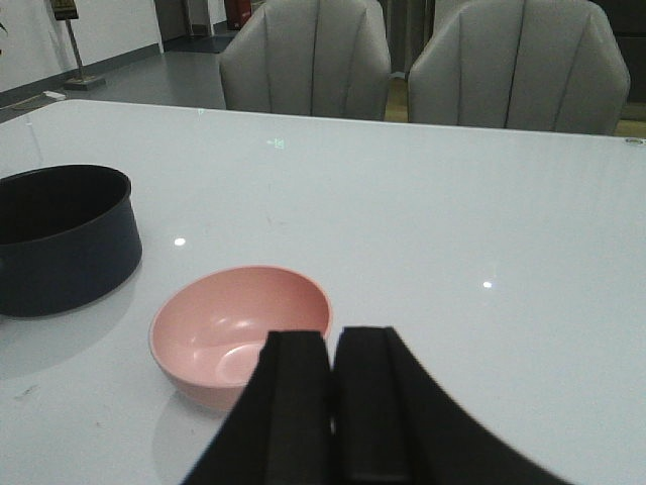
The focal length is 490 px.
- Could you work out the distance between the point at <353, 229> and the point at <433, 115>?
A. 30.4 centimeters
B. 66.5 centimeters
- B. 66.5 centimeters
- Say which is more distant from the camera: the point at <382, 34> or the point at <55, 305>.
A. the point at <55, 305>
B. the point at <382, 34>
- B. the point at <382, 34>
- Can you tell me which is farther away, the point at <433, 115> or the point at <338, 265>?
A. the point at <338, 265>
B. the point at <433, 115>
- B. the point at <433, 115>
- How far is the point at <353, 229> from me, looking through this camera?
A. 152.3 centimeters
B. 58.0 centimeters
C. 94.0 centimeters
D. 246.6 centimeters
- B. 58.0 centimeters
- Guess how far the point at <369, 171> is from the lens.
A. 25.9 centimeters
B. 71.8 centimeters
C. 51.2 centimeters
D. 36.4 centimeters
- B. 71.8 centimeters
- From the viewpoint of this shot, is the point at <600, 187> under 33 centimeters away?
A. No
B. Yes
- A. No
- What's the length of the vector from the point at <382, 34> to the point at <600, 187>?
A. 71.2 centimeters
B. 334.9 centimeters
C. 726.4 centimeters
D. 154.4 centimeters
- A. 71.2 centimeters
